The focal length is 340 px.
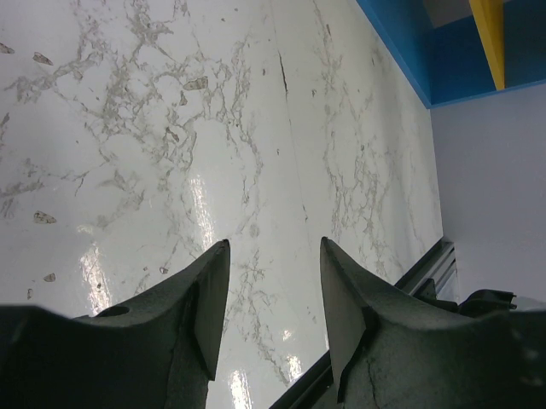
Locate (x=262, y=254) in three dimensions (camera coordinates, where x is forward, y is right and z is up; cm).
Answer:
(31.5, -1.5, -4.5)

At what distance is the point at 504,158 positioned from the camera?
2.354ft

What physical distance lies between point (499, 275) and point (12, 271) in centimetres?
91.1

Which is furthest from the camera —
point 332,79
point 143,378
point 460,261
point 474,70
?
point 460,261

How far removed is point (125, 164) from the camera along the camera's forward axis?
0.22 metres

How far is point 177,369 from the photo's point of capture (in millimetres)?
71

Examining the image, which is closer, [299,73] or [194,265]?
[194,265]

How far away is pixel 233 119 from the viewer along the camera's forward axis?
11.60 inches

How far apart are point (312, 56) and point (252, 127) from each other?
0.14 m

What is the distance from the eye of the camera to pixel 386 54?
56.0 centimetres

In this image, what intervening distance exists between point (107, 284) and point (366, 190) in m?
0.37

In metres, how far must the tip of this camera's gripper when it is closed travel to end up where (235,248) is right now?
0.15

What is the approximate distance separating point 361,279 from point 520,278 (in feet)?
2.82

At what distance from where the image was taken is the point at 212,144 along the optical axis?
27.7 cm

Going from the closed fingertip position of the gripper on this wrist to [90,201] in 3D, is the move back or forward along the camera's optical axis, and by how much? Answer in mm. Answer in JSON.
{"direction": "forward", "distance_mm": 54}

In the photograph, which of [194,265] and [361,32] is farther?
[361,32]

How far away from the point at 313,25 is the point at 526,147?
0.57 m

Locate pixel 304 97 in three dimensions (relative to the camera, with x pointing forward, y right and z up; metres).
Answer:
(0.378, 0.031, 0.123)

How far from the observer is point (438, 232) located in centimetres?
74.8

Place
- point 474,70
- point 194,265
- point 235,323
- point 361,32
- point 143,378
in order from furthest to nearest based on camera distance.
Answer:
point 474,70 > point 361,32 > point 235,323 > point 194,265 > point 143,378

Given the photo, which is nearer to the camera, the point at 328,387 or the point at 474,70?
the point at 328,387

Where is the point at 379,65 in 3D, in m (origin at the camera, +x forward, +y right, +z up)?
(0.536, 0.163, 0.228)

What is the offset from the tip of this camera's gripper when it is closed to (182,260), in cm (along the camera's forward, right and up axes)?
(10.1, -7.0, -2.2)

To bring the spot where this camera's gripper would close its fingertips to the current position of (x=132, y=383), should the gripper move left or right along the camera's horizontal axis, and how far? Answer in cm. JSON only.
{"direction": "left", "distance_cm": 2.3}

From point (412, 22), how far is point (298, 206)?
503mm

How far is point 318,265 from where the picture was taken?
1.259ft

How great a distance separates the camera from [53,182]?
189 millimetres
